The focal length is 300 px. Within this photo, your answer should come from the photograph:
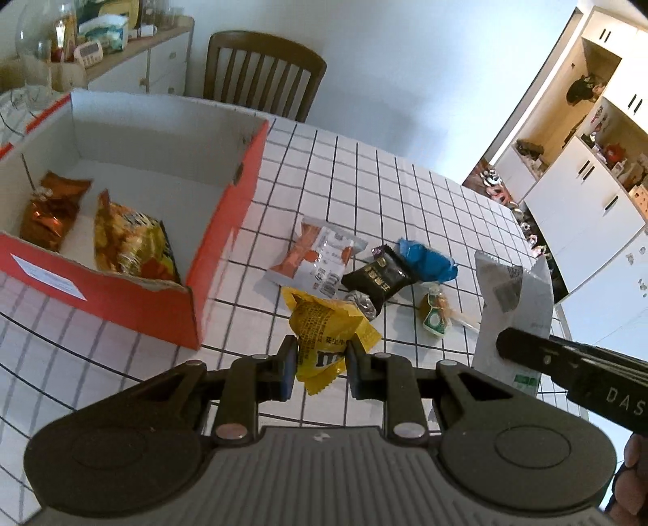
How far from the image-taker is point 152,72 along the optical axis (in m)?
0.648

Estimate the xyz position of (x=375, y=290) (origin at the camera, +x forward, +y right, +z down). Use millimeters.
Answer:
(302, 55, 21)

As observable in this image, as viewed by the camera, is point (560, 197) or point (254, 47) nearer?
point (254, 47)

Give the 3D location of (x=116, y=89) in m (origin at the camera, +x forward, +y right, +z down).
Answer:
(0.518, -0.499, -0.442)

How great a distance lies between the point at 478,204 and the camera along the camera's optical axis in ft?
1.748

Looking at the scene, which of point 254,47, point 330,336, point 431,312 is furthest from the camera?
point 254,47

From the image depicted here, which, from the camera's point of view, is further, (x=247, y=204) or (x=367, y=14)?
(x=367, y=14)

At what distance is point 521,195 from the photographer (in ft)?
7.134

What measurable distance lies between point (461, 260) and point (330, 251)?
0.735 ft

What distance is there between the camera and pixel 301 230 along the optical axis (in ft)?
1.083

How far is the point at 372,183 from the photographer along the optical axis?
1.473 ft

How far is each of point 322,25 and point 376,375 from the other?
1.098m

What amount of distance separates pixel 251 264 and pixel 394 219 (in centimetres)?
21.7

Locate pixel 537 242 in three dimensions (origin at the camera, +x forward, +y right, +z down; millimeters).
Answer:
(1991, 1758, -223)

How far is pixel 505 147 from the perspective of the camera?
2.394 m

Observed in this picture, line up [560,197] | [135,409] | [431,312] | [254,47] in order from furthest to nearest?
[560,197] > [254,47] > [431,312] > [135,409]

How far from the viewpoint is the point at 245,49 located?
2.696ft

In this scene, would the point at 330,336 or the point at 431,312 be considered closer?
the point at 330,336

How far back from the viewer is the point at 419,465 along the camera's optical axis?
0.048m

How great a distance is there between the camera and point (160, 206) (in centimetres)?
30.2

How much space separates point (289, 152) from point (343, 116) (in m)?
0.772

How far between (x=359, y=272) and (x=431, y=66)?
981 mm

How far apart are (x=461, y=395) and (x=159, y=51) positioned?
3.353 feet
